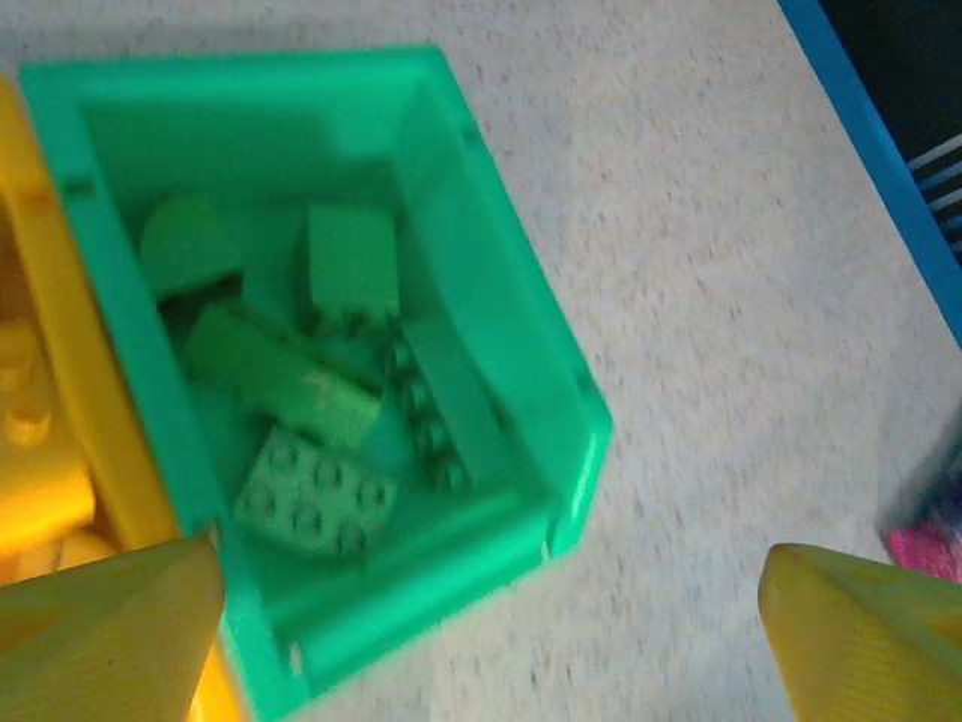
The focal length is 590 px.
Query: In the camera image, if the gripper moves a little to the left, is it moving toward or away from the green lego at x=229, y=349? Answer in JSON.
Result: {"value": "toward"}
Query: For the part of the green container at x=265, y=136 to be deleted by the crop, which half of the frame should be trimmed off, left or right? Answer in JSON.
Result: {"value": "left"}
Query: If this picture were projected onto a translucent screen, which side would the green lego at x=229, y=349 be on for someone watching from behind it: right or left? Answer in JSON.
Result: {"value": "right"}
Query: Suppose the image is cut in two down the middle and only the right piece is saved. Is the part of the yellow container at x=95, y=399 in the saved piece? Answer in JSON.
Result: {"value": "no"}
